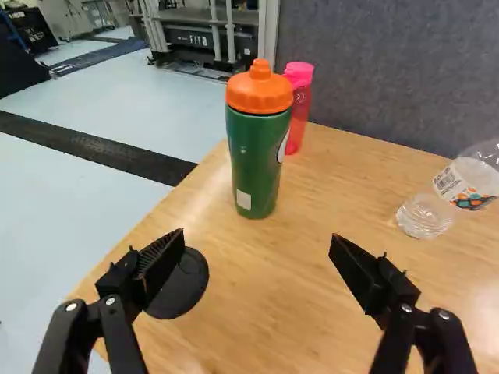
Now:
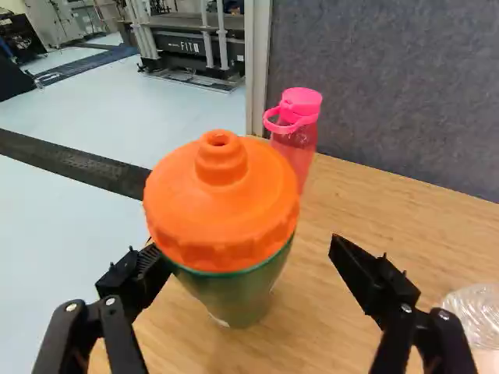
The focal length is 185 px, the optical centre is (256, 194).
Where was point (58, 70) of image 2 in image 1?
[71, 62]
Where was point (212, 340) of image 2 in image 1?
[237, 226]
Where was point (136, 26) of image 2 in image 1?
[147, 20]
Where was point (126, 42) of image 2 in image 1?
[137, 35]
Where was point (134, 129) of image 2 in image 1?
[146, 118]
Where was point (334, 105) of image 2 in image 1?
[327, 82]
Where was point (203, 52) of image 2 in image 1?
[211, 46]
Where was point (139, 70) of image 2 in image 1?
[149, 63]
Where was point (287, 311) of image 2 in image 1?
[287, 214]
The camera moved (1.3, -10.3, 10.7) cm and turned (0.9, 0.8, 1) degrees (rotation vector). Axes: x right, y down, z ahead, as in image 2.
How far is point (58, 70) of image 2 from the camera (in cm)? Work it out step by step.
Match in image 1: (71, 62)
Lens distortion: too large to triangulate
Depth ≈ 288.1 cm
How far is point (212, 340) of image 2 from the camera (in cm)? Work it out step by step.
Match in image 1: (237, 226)
Lens distortion: small
With the camera's turn undone = (237, 226) rotated by (-0.9, -0.8, -1) degrees = (235, 229)
Parallax in y = 229 - 340 = -111 px
Pixels from centre = 229 - 194 = 35 px
Depth = (focal length * move down - pixels from centre * move ahead) / parallax = (185 * (-10.3) - 35 * 10.7) / (-111) = (-1905.5 - 374.5) / (-111) = -2280 / (-111) = 20.5 cm
